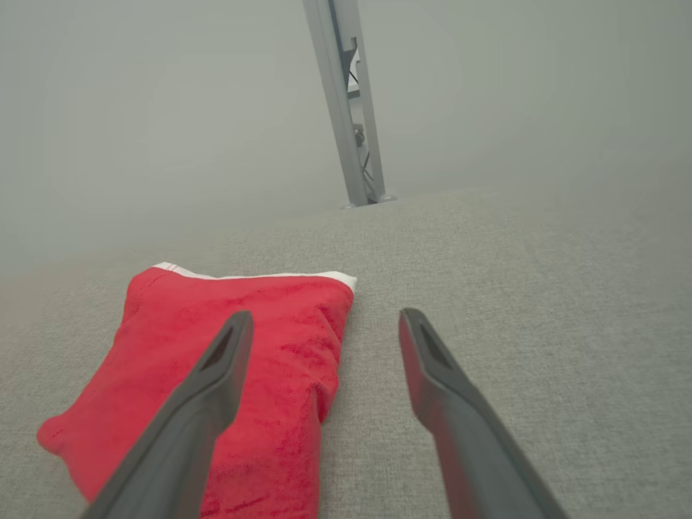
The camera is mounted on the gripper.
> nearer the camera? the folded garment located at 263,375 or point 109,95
folded garment located at 263,375
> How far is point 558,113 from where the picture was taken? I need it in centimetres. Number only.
60.9
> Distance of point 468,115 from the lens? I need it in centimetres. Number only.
62.1
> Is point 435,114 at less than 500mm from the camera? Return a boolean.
false
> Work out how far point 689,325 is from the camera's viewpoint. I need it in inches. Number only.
7.6
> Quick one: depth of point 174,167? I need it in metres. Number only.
0.673
